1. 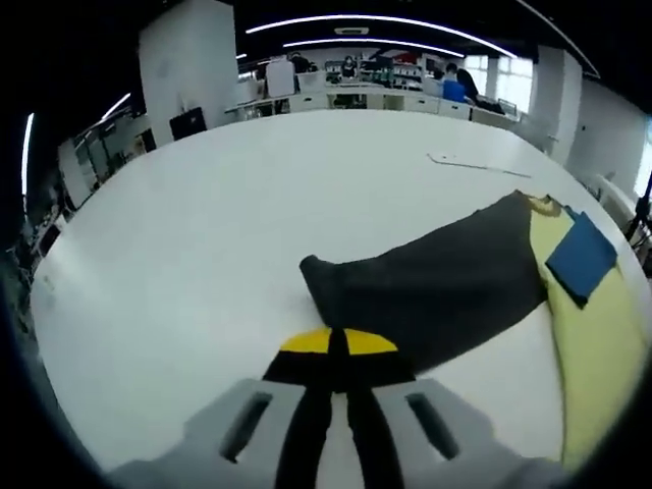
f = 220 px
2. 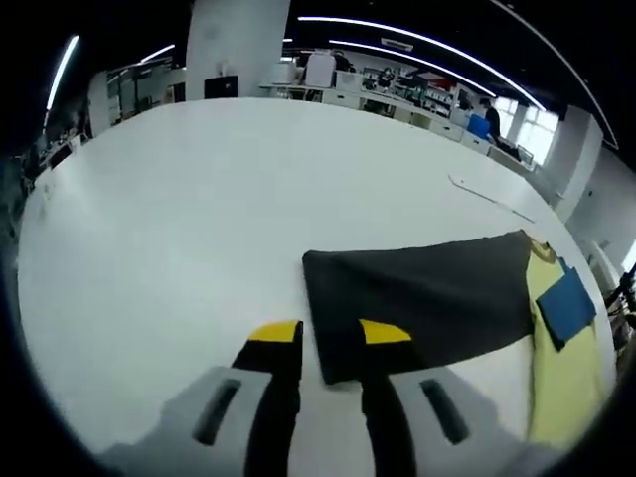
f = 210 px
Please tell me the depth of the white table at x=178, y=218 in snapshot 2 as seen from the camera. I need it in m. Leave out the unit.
0.188
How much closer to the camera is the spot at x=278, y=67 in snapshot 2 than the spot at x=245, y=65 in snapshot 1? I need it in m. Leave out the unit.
2.218
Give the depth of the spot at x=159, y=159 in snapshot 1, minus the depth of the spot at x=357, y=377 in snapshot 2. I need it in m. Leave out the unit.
0.545
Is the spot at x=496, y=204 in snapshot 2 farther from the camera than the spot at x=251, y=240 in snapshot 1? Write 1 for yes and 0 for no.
1
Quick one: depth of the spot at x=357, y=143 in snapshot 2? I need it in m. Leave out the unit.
0.426
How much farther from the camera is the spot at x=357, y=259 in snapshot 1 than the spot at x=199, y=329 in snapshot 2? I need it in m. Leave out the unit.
0.091
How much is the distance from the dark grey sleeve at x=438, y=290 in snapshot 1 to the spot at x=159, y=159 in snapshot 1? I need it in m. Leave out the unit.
1.066
